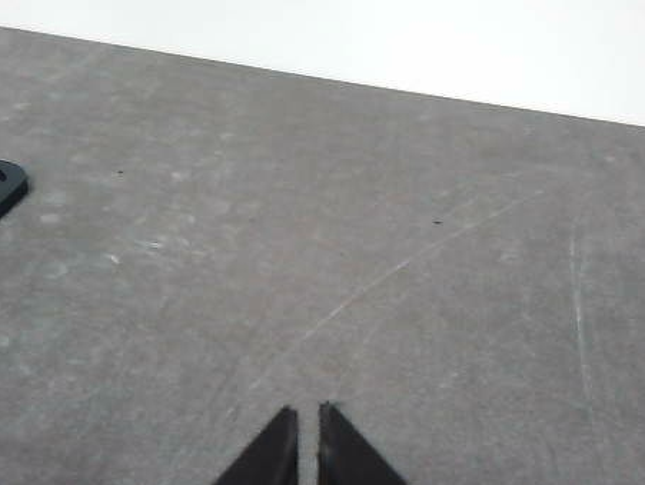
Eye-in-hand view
Tell me how far into the scene pixel x=206, y=389 sits, measured from the camera.
Answer: approximately 11.4 in
Report the depth value at pixel x=454, y=418.
Answer: approximately 11.6 in
camera to pixel x=109, y=143 distance pls
Answer: approximately 19.4 in
Would you say pixel x=162, y=294 or pixel x=83, y=369 is farther from the camera?
Answer: pixel x=162, y=294
What is the distance between the camera and pixel x=401, y=442?
Answer: approximately 11.0 in
How far away does pixel x=235, y=342 sit from the point where this was shot?
Answer: approximately 12.6 in
